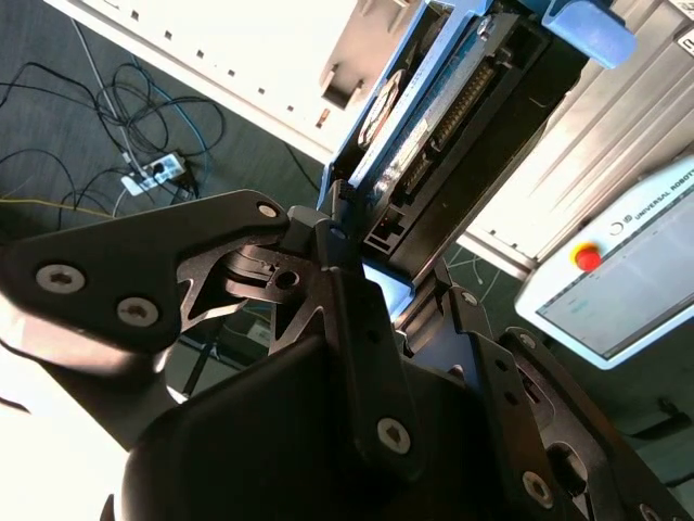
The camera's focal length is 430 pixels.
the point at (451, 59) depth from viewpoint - 12 cm
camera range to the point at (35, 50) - 131 cm
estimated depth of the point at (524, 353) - 12 cm
